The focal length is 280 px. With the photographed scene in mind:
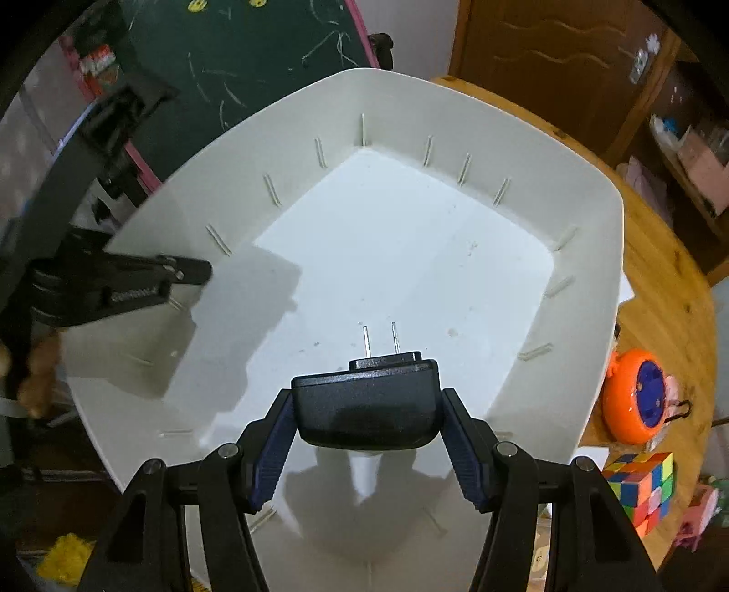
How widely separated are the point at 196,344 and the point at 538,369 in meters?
0.225

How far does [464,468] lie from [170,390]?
19.4cm

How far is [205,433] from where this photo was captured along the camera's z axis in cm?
15.3

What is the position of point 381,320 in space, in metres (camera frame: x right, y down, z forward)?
(0.008, -0.001, 0.182)

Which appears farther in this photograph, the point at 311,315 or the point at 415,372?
the point at 311,315

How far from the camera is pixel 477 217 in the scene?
0.212 m

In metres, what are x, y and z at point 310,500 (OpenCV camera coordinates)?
(-0.036, 0.108, 0.142)

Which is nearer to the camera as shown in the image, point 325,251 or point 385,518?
point 385,518

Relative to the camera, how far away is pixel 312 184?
224mm

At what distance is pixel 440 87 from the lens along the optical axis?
0.156m

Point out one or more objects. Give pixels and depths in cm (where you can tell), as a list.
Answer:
- colourful puzzle cube (642, 487)
- wooden table (660, 273)
- black power adapter (367, 405): 10.0 cm
- orange round toy (642, 395)
- large white plastic bin (387, 255): 19.9 cm
- brown door (547, 49)

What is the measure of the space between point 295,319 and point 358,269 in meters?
0.056

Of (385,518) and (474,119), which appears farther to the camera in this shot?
(474,119)

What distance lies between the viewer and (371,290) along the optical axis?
0.620 feet

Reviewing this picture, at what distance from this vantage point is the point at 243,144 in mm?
147

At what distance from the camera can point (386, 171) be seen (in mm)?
231

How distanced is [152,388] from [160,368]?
0.67 inches

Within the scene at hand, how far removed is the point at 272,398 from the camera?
16.4 centimetres
